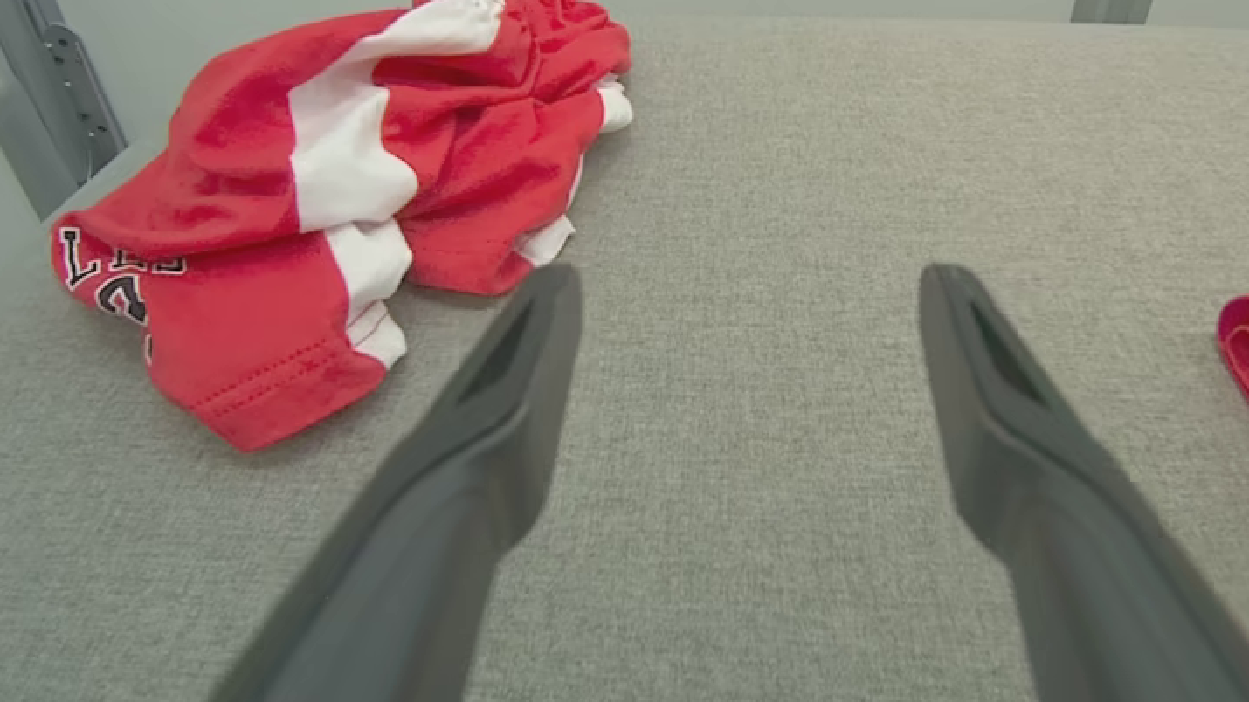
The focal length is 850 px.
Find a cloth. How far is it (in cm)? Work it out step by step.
Pixel: (381, 135)
Opposite edges: (258, 40), (437, 287)
Apparent size = sqrt((437 - 258)**2 + (287 - 40)**2) = 305 px
Actual size ~ 9.8 cm
Distance from the camera = focal length * actual size / apparent size = 850 * 9.8 / 305 = 27.3 cm
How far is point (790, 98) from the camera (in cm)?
38.8
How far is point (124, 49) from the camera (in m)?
0.83
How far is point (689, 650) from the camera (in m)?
0.19
